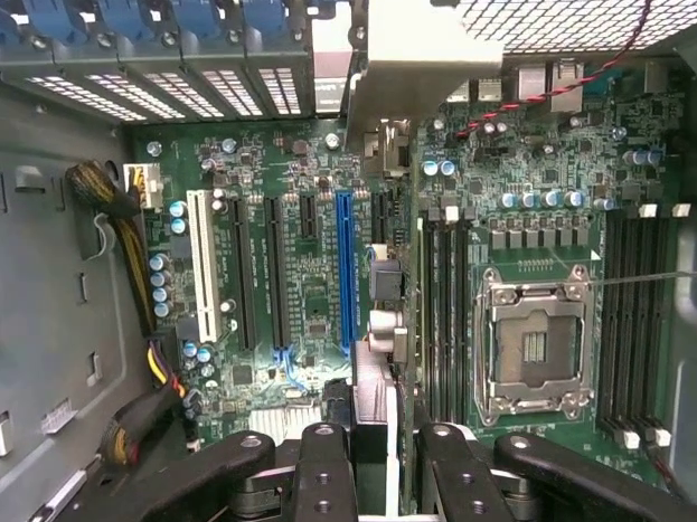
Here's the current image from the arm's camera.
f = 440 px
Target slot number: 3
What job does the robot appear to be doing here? It seems to be installing or removing a part inside an open desktop computer.
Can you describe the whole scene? An open metal computer case holds green circuitry with a row of expansion slots on the left, including a white one and a blue one. On the right is a square metal-framed socket with long dark slots on either side of it. Black gripper fingers come in from the bottom, and bundled cables run along the left side.
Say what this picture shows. The picture shows the inside of an open computer case, with black gripper fingers reaching in from the bottom edge.
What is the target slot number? The target slot number is 3.
Is the green motherboard at pixel 305,275 farther from the camera than the spot at pixel 376,387, or is it the other way around? It's the green motherboard.
Let me know the depth of the spot at pixel 501,167. Close to 260mm.
What distance separates the spot at pixel 554,193 from the camera? I'd say 255mm.
